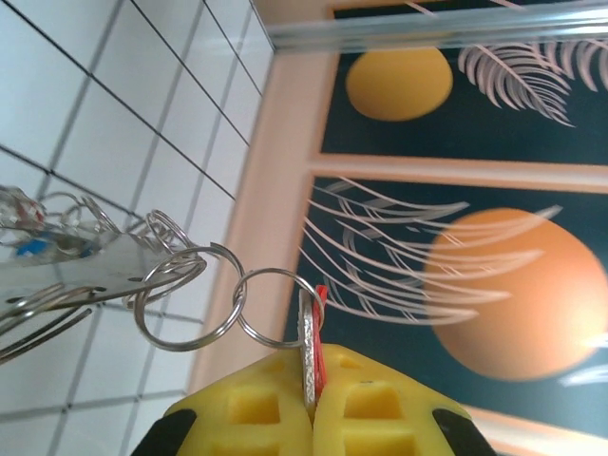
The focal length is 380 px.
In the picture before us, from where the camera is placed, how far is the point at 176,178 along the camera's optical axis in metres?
0.473

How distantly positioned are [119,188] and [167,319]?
0.610 feet

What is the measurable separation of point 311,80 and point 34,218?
0.540 meters

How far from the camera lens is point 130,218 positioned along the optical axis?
408 millimetres

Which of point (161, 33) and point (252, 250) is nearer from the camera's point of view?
point (161, 33)

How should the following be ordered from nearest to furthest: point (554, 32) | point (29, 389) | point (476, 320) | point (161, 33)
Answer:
point (29, 389), point (161, 33), point (476, 320), point (554, 32)

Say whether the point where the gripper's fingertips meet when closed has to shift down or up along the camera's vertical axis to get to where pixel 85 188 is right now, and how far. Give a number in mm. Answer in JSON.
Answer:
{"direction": "up", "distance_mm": 75}

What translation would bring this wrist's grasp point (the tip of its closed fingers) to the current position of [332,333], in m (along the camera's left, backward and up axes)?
(-0.040, -0.459, -0.116)

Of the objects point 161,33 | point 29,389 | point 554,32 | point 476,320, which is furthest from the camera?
point 554,32

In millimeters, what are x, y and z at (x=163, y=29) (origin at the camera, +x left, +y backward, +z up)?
(160, -426, 231)

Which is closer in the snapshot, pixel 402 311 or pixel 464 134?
pixel 402 311

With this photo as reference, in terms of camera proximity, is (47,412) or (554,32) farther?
(554,32)

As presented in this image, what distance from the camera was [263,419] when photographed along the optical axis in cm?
7.1

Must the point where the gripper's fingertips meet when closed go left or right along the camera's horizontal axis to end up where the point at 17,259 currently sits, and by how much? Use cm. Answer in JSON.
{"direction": "left", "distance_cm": 23.1}

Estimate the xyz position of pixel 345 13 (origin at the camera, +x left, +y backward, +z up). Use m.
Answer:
(-0.074, -0.666, 0.390)

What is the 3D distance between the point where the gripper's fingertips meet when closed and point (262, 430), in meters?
0.036

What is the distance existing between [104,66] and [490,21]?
58.8 centimetres

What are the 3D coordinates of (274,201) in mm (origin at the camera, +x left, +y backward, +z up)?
(51, -647, 52)

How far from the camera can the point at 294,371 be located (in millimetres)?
78

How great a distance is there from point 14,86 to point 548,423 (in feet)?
2.102

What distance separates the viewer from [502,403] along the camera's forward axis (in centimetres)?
46.8

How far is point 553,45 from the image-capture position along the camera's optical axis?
594 mm

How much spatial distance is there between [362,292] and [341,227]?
108mm

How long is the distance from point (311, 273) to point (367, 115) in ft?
0.954

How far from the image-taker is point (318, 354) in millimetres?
77

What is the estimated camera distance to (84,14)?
1.088ft

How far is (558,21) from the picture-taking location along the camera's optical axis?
0.580 meters
